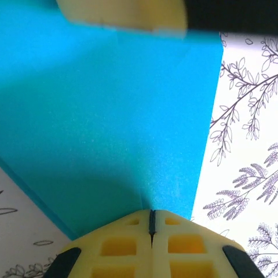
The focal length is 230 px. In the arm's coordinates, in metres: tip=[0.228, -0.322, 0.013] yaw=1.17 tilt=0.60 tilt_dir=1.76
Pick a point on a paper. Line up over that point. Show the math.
Paper: at (104, 116)
Going straight down, the gripper lands at: (149, 220)
Offset right in the image ≈ -0.018 m
Offset up in the image ≈ 0.045 m
Image right, in the arm's axes = (cos(yaw), sin(yaw)) = (cos(1.17), sin(1.17)) = (0.390, 0.921)
Image up, in the arm's axes = (-sin(yaw), cos(yaw)) = (-0.921, 0.390)
Move = offset right × image right + offset up × image up = -0.018 × (0.390, 0.921) + 0.045 × (-0.921, 0.390) = (-0.048, 0.001) m
Goal = tip + move = (0.228, -0.322) + (-0.048, 0.001) = (0.180, -0.321) m
Distance to move = √((-0.048)² + 0.001²) = 0.048 m
Lined up already (within 0.02 m)? 0.048 ≥ 0.02, so no
